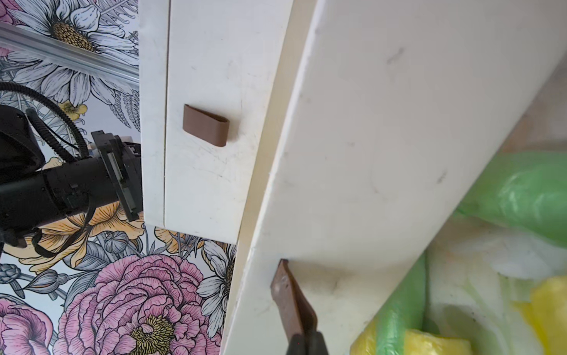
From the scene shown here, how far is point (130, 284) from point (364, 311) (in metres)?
0.666

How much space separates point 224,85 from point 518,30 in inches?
8.34

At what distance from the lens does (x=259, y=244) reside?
11.1cm

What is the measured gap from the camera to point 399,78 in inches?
2.78

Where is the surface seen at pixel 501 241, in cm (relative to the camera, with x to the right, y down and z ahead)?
(12.8, 3.5, 13.9)

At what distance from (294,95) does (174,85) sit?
198mm

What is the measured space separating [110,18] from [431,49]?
78.2 centimetres

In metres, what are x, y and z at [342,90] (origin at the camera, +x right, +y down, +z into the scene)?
(0.017, -0.023, 0.074)

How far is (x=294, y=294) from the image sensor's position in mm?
99

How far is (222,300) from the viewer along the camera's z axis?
65.6cm

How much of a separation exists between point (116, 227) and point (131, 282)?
0.133 metres

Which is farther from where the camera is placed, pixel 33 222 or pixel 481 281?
pixel 33 222

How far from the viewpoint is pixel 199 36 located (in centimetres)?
22.3

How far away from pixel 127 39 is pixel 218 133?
614 millimetres

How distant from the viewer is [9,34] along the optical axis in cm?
74.3

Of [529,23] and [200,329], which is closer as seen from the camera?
[529,23]

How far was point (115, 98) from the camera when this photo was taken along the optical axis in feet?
2.543

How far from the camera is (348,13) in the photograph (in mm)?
65

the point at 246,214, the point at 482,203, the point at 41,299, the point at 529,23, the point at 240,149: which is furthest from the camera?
the point at 41,299

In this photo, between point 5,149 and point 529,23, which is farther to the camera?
point 5,149

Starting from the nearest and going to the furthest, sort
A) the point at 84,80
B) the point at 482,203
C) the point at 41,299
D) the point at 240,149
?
the point at 482,203, the point at 240,149, the point at 41,299, the point at 84,80

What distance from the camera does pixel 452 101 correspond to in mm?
72

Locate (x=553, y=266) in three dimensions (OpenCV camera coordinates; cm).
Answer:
(13.0, 4.0, 11.1)
